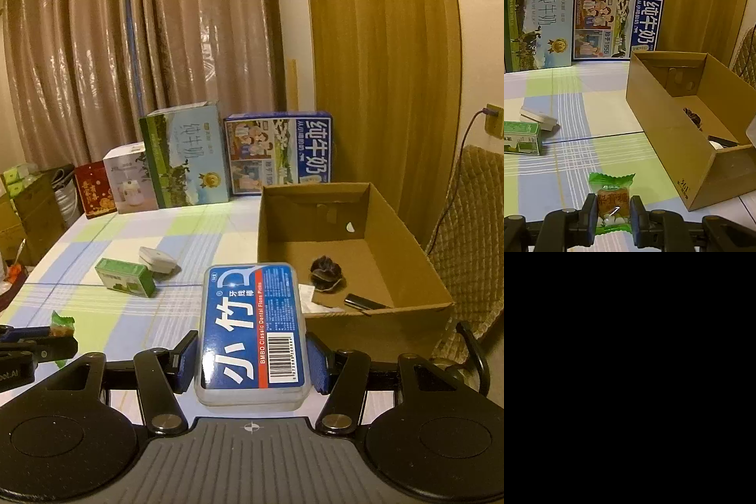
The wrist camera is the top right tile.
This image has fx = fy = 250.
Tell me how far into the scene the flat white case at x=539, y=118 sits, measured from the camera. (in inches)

Looks like 17 inches.

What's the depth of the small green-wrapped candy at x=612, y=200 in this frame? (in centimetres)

That's 14 centimetres.

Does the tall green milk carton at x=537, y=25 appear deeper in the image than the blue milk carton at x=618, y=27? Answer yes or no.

No.

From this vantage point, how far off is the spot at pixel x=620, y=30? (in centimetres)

That's 73 centimetres.

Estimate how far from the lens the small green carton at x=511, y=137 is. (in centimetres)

The depth is 39 centimetres.

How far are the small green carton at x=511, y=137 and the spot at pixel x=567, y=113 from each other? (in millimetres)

Estimated: 164 millimetres.

